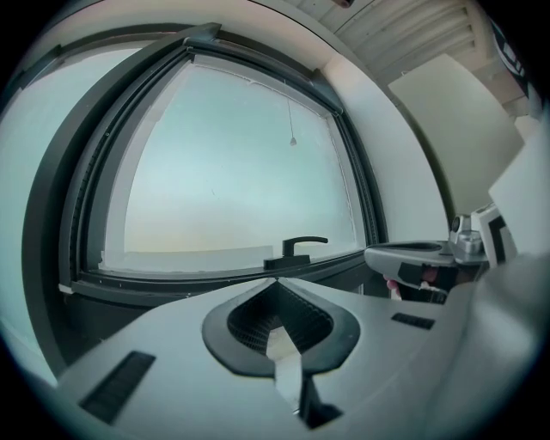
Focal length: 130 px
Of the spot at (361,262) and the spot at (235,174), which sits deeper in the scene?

the spot at (361,262)

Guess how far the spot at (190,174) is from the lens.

24.2 cm

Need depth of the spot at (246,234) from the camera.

27.7 cm

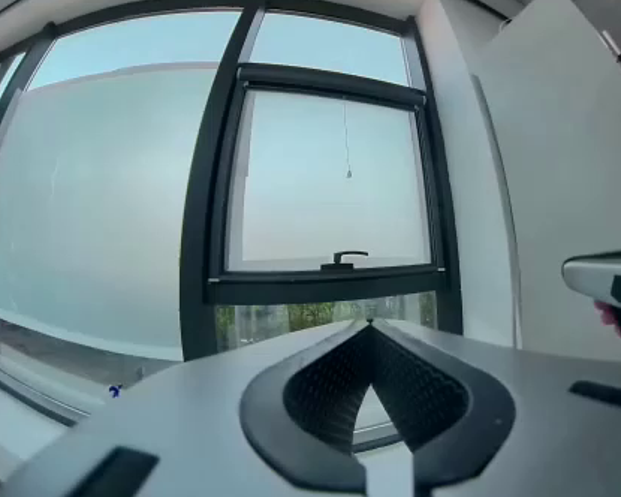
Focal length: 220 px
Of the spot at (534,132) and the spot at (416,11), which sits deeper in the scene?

the spot at (416,11)

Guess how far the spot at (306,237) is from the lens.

83.8 cm

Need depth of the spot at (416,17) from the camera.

83.4 cm

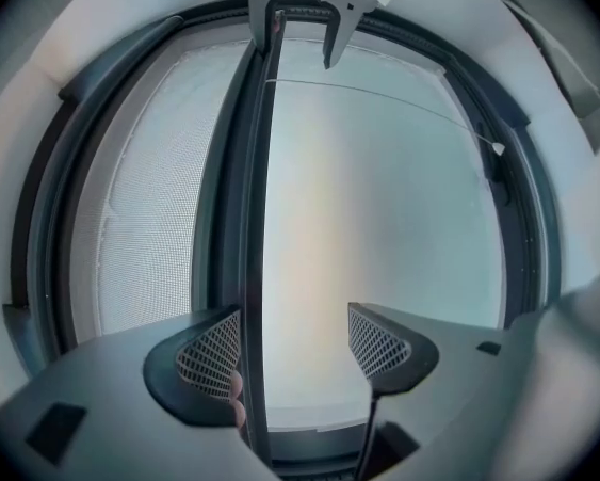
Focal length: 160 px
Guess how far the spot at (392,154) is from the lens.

15.6 cm

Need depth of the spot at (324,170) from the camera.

15.1 cm

